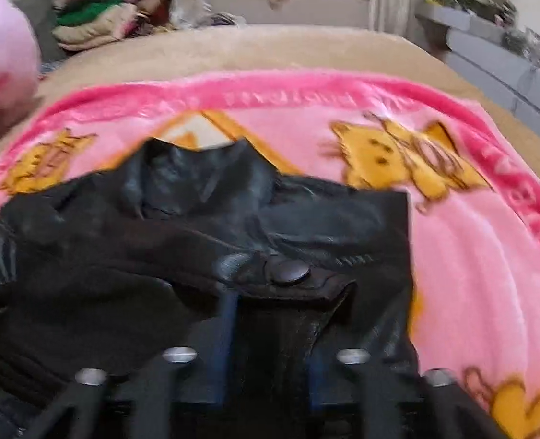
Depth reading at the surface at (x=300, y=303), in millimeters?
110 millimeters.
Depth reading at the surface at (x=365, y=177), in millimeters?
315 millimeters.
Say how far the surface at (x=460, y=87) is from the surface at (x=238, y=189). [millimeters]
763 millimeters.
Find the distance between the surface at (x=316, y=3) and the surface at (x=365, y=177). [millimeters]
2587 millimeters.
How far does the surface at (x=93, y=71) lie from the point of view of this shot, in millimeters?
910 millimeters.
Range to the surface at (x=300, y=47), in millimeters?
848 millimeters.
